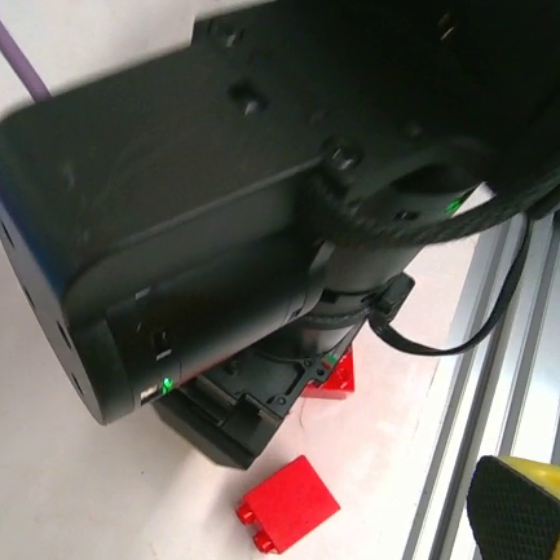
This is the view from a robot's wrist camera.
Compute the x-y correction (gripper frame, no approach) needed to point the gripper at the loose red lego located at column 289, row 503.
3.6 centimeters right, 12.9 centimeters down

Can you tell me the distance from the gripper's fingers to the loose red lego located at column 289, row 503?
17.4 centimeters

